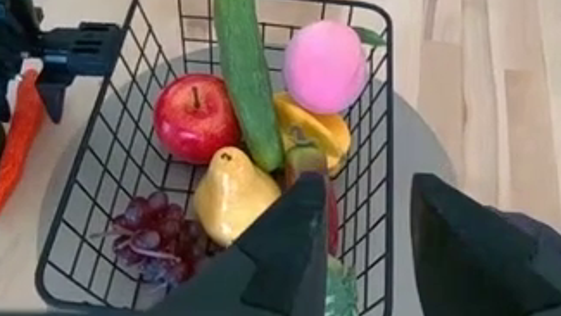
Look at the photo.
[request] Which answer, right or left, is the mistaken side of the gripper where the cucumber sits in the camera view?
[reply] Right
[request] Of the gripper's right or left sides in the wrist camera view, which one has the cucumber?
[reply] Left
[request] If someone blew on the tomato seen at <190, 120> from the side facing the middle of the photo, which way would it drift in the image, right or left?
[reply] Left
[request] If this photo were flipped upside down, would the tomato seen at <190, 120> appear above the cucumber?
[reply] Yes
